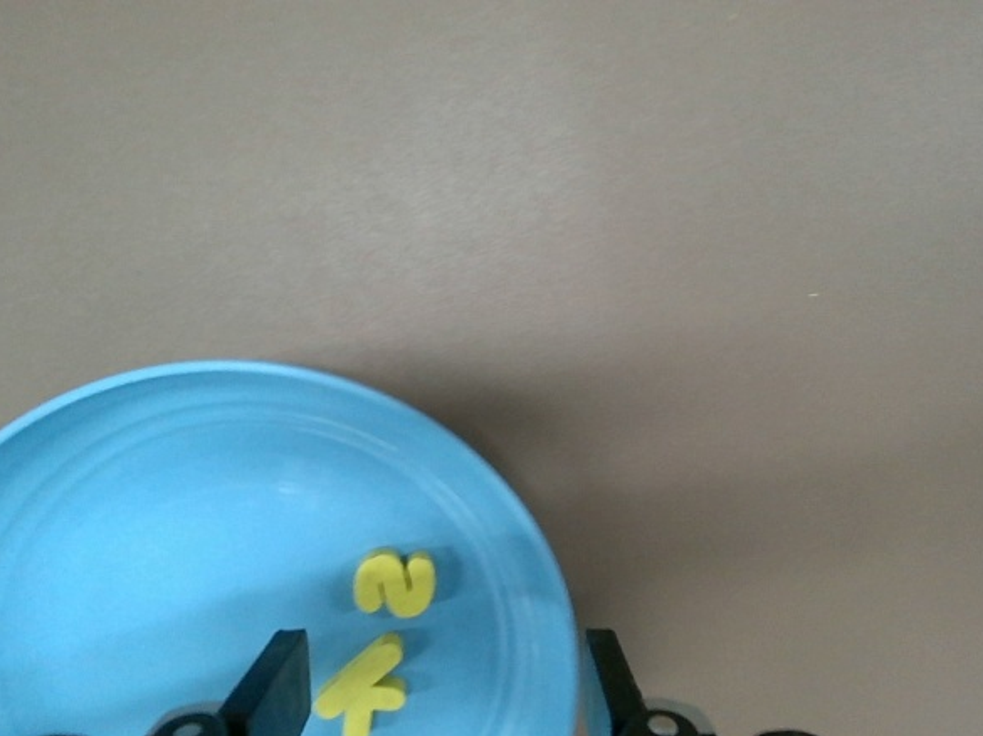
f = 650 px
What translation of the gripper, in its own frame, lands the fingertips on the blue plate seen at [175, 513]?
8.3cm to the left, 2.8cm up, 3.4cm forward
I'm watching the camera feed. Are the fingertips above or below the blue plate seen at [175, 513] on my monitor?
below
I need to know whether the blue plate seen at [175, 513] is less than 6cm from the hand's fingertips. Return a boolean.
false
